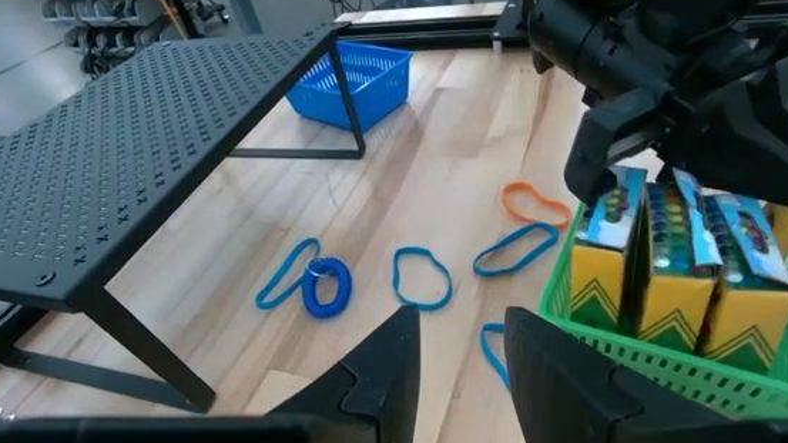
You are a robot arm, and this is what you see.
To set a cup down as far from the yellow crayon box at (750, 312) as possible, which side of the image should it go on, right or left?

left

If this photo were flipped horizontally, which side would the yellow crayon box at (750, 312) be on, right or left?

left

